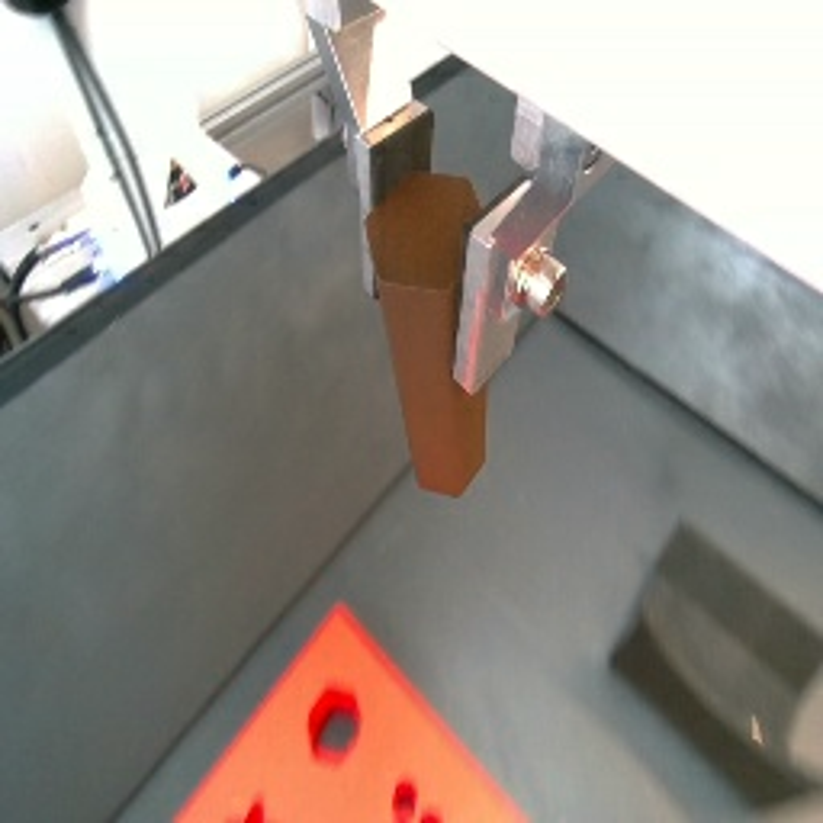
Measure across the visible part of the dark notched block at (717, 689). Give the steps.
Physical size ≈ 11.0 cm
Opposite edges: (679, 729), (789, 616)
Size in the image = √((789 - 679)² + (729 - 616)²) = 158 px
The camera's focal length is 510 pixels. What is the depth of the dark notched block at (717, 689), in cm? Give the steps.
Distance = focal length · physical size / size in the image = 510 · 11.0 / 158 = 35.5 cm
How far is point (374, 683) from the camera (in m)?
0.339
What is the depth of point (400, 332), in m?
0.140
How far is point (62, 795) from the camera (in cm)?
32.5
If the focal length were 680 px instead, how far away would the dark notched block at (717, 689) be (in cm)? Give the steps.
Distance = focal length · physical size / size in the image = 680 · 11.0 / 158 = 47.3 cm
